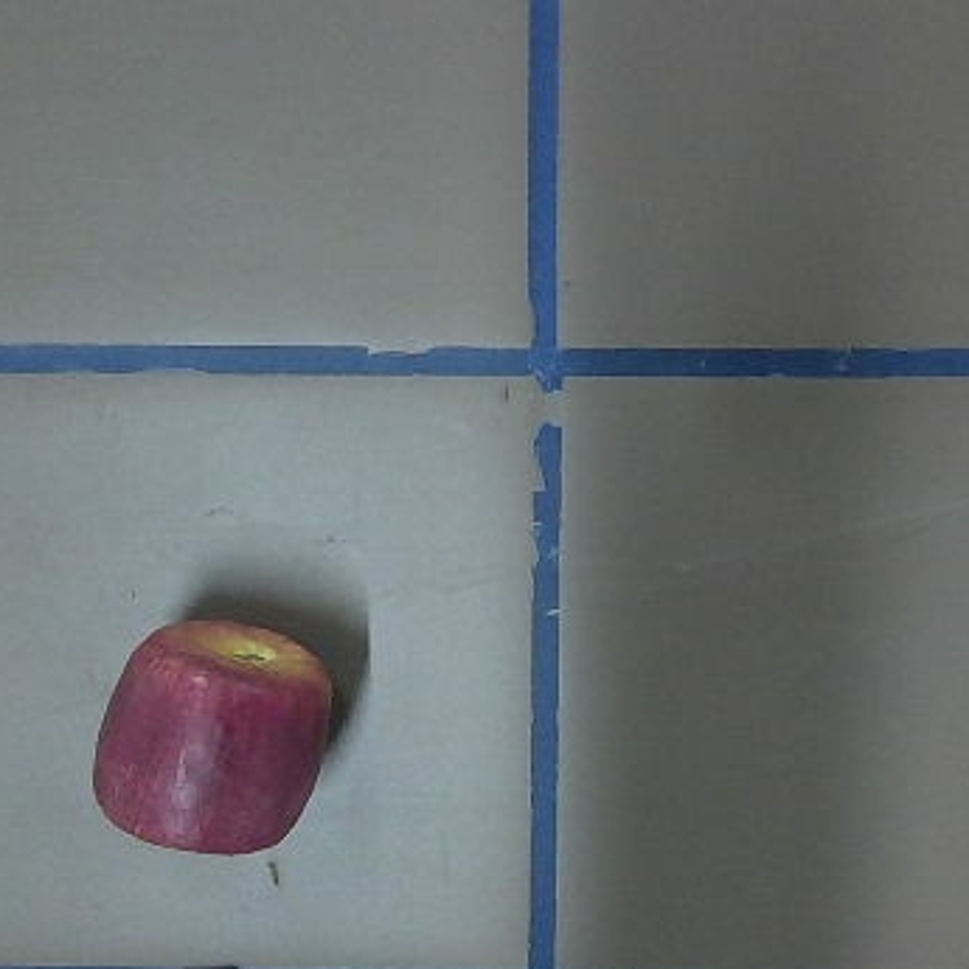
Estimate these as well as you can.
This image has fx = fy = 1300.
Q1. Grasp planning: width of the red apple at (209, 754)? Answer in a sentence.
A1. To fit around the red apple at (209, 754), the fingers should spread 2.8 in.

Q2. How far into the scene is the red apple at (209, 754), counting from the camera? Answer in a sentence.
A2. The red apple at (209, 754) has a depth from the camera of 16.3 in.

